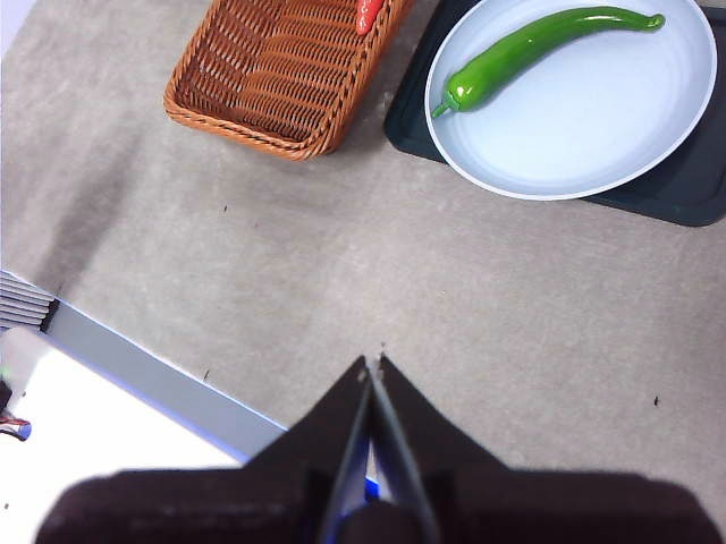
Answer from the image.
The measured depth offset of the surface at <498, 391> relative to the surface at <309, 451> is 27.2 centimetres.
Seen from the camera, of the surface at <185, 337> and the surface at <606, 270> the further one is the surface at <185, 337>.
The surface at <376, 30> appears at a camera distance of 40.4 centimetres.
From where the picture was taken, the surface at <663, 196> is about 34.9 centimetres away.
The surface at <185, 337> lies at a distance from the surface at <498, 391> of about 28.1 centimetres.
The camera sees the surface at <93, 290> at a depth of 52.4 centimetres.
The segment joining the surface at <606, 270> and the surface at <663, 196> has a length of 6.2 centimetres.
